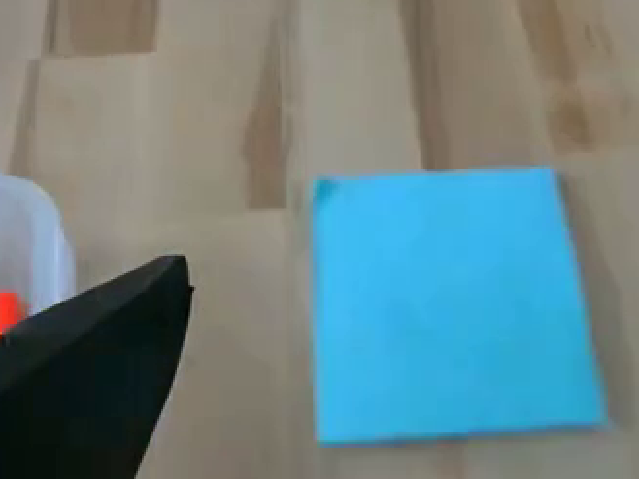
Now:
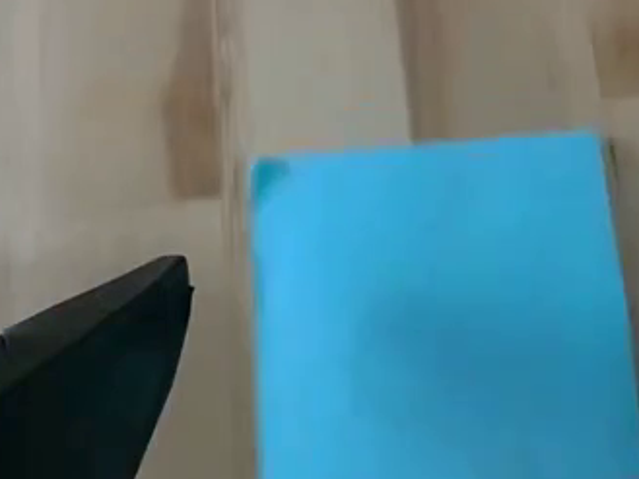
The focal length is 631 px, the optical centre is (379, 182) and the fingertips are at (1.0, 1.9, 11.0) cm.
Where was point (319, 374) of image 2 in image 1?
[361, 330]
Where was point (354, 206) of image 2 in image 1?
[387, 212]
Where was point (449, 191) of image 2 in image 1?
[454, 204]
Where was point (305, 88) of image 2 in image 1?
[349, 137]
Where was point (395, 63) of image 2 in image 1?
[412, 122]
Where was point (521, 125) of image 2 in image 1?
[501, 166]
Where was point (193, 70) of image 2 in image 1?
[264, 123]
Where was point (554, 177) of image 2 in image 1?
[526, 201]
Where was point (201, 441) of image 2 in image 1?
[263, 387]
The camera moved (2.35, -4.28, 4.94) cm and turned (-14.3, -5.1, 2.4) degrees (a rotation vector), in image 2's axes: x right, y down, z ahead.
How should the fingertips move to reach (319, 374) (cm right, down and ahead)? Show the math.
Same point in image 1: (361, 330)
Lens distortion: small
Corrected for the turn = (361, 330) rotated by (14.3, 5.1, -2.4) degrees = (420, 169)
Parallax in y = 169 - 374 = -205 px
Pixels from centre = 169 - 182 = -13 px
Depth = (focal length * move down - pixels from centre * move ahead) / parallax = (631 * (-4.28) - (-13) * 4.94) / (-205) = (-2700.68 - (-64.22)) / (-205) = -2636.46 / (-205) = 12.9 cm
Right of the camera = (x - centre x) * depth / focal length = (319 - 379) * 12.9 / 631 = -1.2 cm
Down from the camera = (y - centre y) * depth / focal length = (374 - 182) * 12.9 / 631 = 3.9 cm
From the fingertips = (right, down, depth) - fingertips = (-1.2, 3.9, 12.9) - (1.0, 1.9, 11.0) = (-2.2, 2.0, 1.9) cm
Between the fingers? no
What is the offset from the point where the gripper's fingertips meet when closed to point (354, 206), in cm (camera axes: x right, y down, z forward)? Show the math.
Same point in image 1: (387, 212)
Lens distortion: small
Corrected for the turn = (387, 212) rotated by (14.3, 5.1, -2.4) degrees = (442, 51)
Parallax in y = 51 - 206 = -155 px
Pixels from centre = 51 - 182 = -131 px
Depth = (focal length * move down - pixels from centre * move ahead) / parallax = (631 * (-4.28) - (-131) * 4.94) / (-155) = (-2700.68 - (-647.14)) / (-155) = -2053.54 / (-155) = 13.2 cm
Right of the camera = (x - centre x) * depth / focal length = (354 - 379) * 13.2 / 631 = -0.5 cm
Down from the camera = (y - centre y) * depth / focal length = (206 - 182) * 13.2 / 631 = 0.5 cm
From the fingertips = (right, down, depth) - fingertips = (-0.5, 0.5, 13.2) - (1.0, 1.9, 11.0) = (-1.5, -1.4, 2.2) cm
Between the fingers? no
